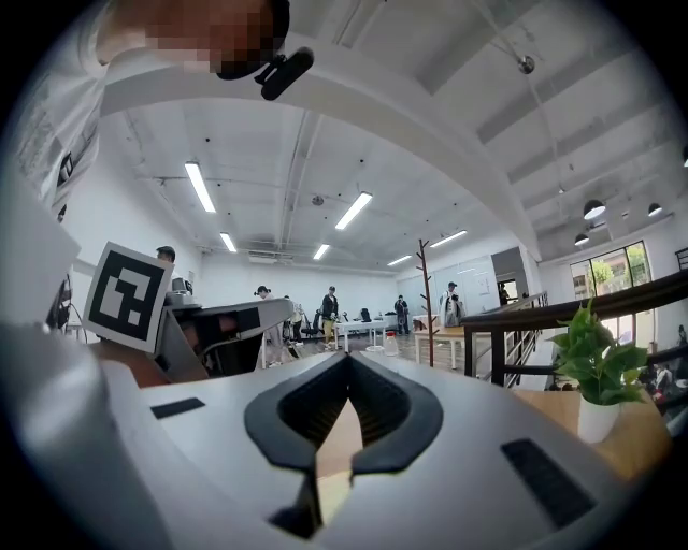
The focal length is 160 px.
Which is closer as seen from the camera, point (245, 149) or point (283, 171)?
point (245, 149)

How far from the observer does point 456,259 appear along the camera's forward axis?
193.94 inches

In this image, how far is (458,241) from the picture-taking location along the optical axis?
15.987 ft

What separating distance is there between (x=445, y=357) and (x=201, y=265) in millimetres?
7675

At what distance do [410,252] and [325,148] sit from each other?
535.2 centimetres

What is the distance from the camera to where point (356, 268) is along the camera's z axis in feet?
20.875

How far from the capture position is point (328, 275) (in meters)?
6.099

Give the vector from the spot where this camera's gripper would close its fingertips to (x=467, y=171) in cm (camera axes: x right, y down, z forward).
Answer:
(105.0, -94.7, 98.8)

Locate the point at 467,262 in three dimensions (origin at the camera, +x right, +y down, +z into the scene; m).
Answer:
(3.834, -0.330, 4.548)

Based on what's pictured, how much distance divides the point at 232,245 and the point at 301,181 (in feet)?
8.897

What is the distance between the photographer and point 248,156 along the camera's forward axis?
2064 millimetres

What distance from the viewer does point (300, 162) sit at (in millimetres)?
2411

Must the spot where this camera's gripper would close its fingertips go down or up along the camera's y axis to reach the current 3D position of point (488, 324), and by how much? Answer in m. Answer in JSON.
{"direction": "down", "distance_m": 0.174}

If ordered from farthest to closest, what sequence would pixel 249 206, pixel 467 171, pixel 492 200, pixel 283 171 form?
pixel 249 206 > pixel 283 171 > pixel 492 200 > pixel 467 171

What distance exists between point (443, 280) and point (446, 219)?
213.7cm

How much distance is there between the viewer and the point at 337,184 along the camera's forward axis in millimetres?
3166

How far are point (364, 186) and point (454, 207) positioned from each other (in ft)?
8.805

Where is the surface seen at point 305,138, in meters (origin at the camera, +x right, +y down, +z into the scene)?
(-0.637, -2.027, 1.977)

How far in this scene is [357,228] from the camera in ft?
16.351

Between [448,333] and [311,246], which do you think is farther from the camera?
[311,246]

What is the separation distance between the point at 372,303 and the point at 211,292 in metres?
6.004

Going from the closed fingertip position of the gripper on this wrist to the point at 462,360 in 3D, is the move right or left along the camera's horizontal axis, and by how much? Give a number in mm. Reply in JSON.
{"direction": "right", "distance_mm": 2139}

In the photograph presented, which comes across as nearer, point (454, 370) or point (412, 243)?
point (454, 370)

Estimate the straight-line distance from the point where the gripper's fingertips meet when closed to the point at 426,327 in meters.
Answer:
5.811

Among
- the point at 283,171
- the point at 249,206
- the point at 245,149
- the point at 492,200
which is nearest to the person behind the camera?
the point at 492,200

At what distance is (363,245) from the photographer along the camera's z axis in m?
6.212

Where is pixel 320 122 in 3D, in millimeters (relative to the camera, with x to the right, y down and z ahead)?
(-368, -2014, 1697)
